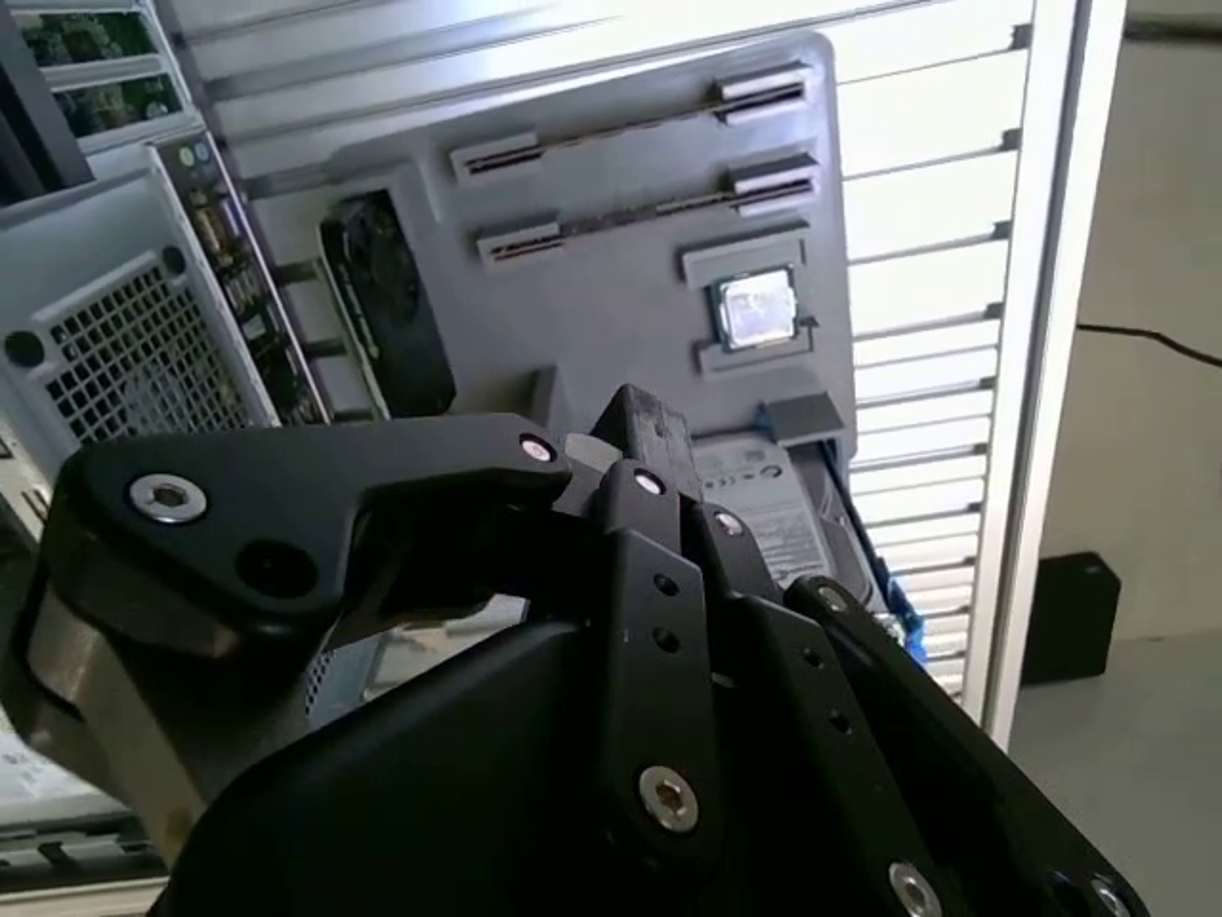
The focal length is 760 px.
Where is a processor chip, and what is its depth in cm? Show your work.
Pixel: (757, 306)
Edge pixels: (719, 315), (795, 302)
Size in the image = √((795 - 719)² + (315 - 302)²) = 77 px
Real size ≈ 3.4 cm
Distance = focal length × real size / size in the image = 760 × 3.4 / 77 = 33.6 cm
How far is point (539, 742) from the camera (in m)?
0.071
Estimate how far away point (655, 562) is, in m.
0.096
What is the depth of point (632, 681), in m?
0.074
